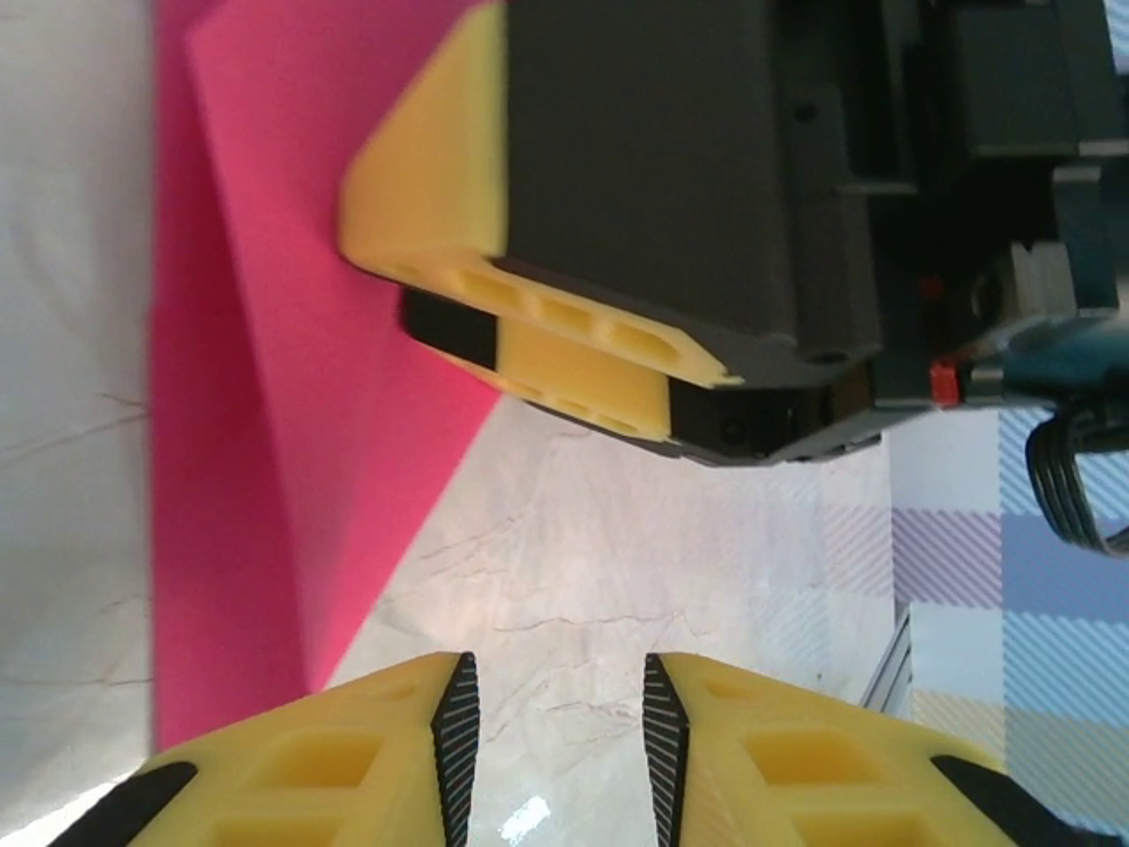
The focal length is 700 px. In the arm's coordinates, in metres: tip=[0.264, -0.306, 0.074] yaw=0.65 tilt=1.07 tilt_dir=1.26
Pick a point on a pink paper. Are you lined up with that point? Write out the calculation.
Pink paper: at (311, 433)
Where the gripper would land if lowered straight down: (303, 636)
Gap right in the image ~ -0.006 m
Gap up in the image ~ 0.036 m
Image right, in the arm's axes = (cos(yaw), sin(yaw)) = (cos(0.65), sin(0.65)) = (0.796, 0.605)
Image up, in the arm's axes = (-sin(yaw), cos(yaw)) = (-0.605, 0.796)
Move = gap right * image right + gap up * image up = -0.006 * (0.796, 0.605) + 0.036 * (-0.605, 0.796) = (-0.027, 0.025) m
New position = tip + move = (0.264, -0.306) + (-0.027, 0.025) = (0.237, -0.281) m
Length of the move = sqrt((-0.027)**2 + 0.025**2) = 0.037 m
Lined up (within 0.02 m)? 0.037 >= 0.02, so no
